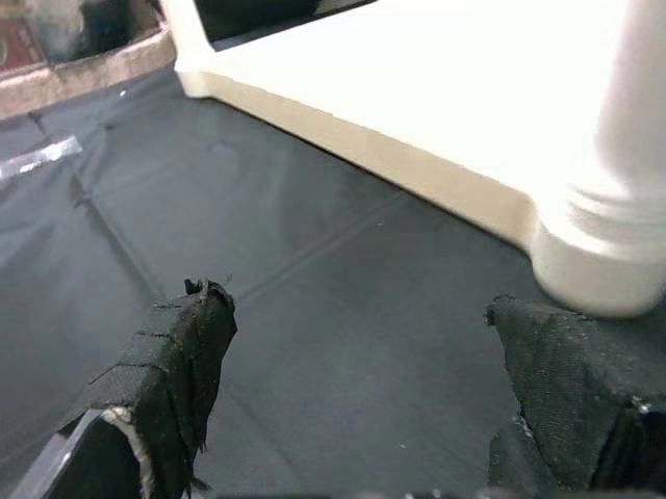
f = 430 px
Pick the farther one: point (92, 45) or point (451, 327). Answer in a sentence.
That's point (92, 45).

Pick the farther one: point (154, 474) or point (416, 334). Answer in a sentence.
That's point (416, 334).

Pick the farther one: point (99, 206) or point (171, 470). Answer in a sentence.
That's point (99, 206).

Work out how far point (175, 178) is from the camera's viewpoint. Answer in a sentence.
That's 33.4 centimeters.

Estimate the distance that separates point (99, 206) and point (171, 470). Tell me briefly.
Around 29.4 centimeters.

